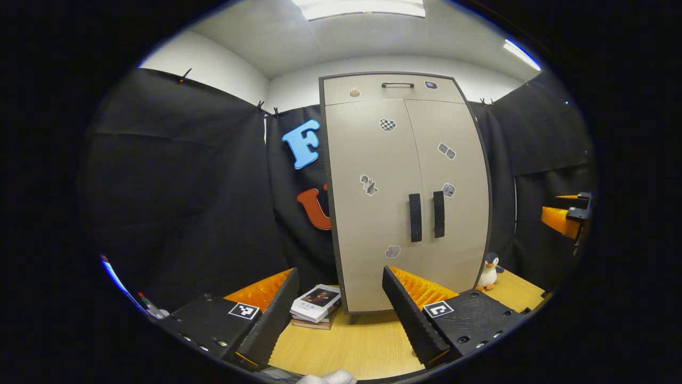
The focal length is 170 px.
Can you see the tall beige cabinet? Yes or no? yes
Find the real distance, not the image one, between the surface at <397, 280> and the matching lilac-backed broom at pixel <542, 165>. I'd need a view that shows the matching lilac-backed broom, and this one doesn't.
